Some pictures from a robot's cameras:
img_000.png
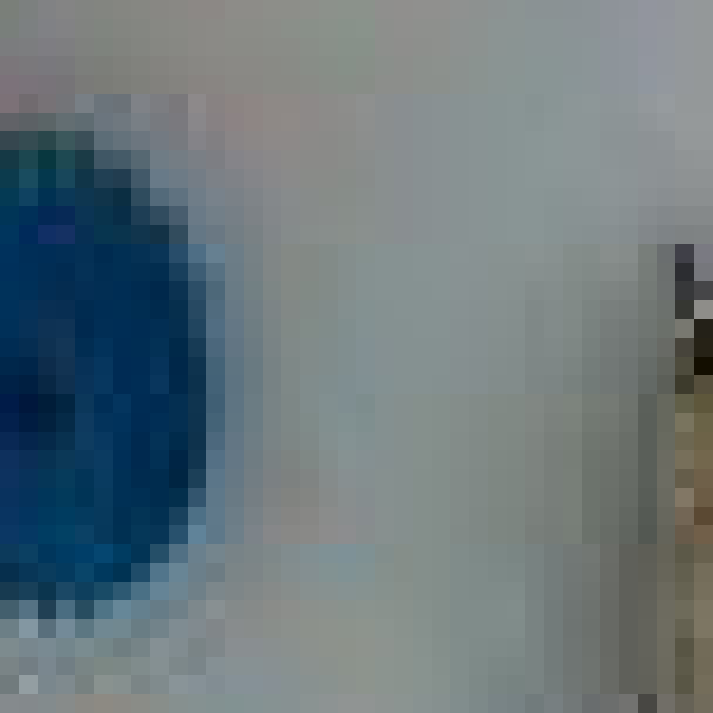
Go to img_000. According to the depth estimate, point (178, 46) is 27.7 cm from the camera.
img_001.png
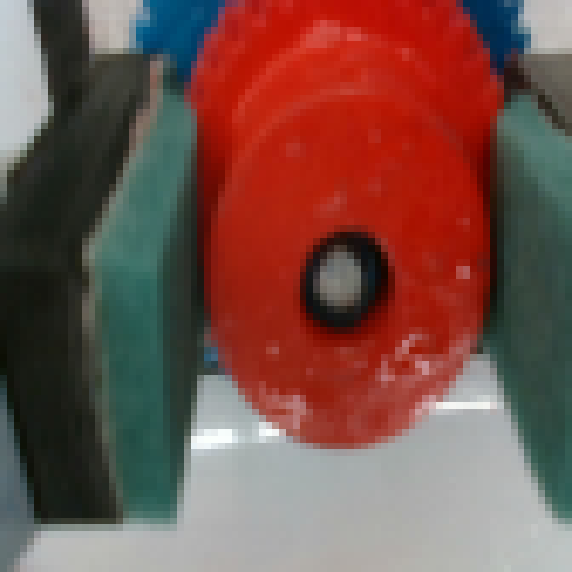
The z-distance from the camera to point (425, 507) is 36.4 cm.
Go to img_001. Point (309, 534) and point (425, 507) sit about 9.0 cm from each other.
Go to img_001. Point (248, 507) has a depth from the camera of 35.7 cm.
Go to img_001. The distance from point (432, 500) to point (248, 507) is 13.8 cm.
